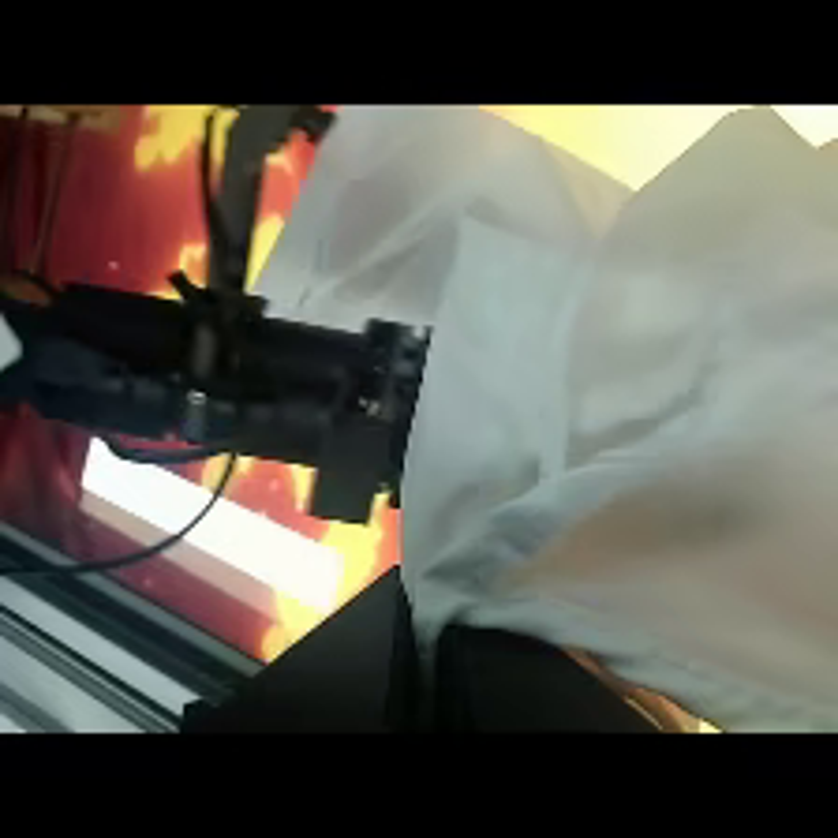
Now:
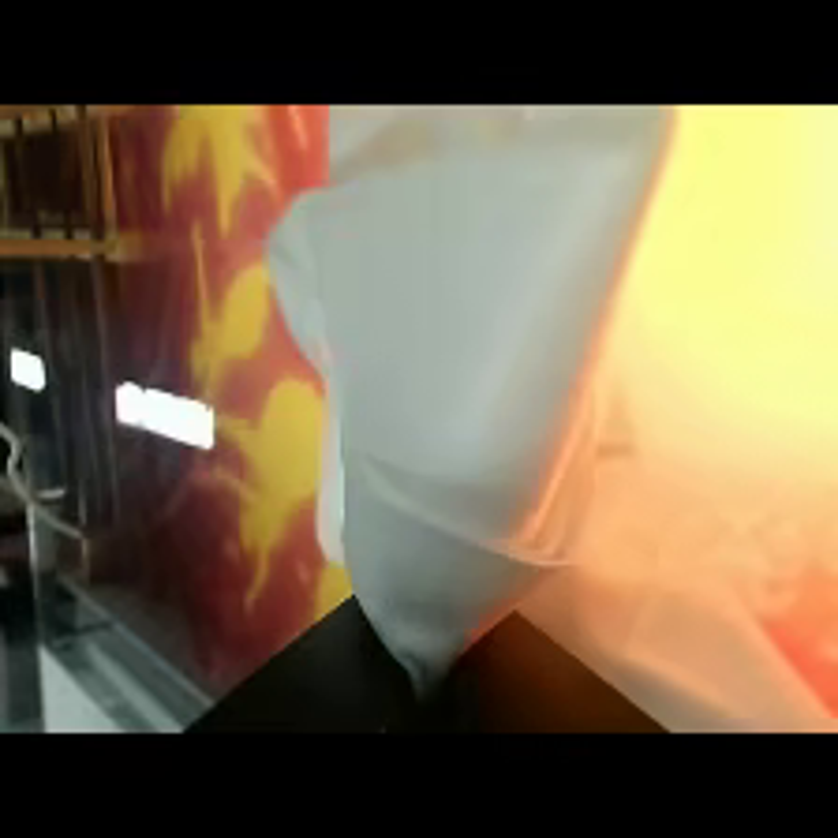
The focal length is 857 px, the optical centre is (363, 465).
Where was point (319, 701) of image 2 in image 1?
on the gripper
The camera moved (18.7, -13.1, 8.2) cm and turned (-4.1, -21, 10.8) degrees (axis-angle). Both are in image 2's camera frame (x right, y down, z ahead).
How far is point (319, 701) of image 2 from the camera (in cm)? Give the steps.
Match in image 1: it moves with the camera, so can't triangulate
Estimated depth ≈ 10.7 cm
